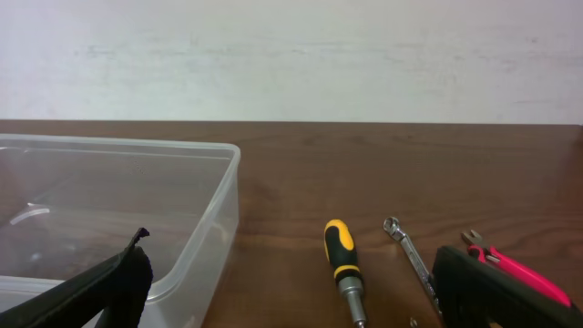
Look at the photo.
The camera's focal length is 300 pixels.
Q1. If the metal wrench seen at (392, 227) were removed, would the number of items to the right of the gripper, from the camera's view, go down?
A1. Yes

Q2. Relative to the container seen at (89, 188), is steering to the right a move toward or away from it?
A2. Away from

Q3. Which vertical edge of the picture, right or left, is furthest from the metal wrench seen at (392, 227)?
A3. Left

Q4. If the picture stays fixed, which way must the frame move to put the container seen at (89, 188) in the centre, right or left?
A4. Left

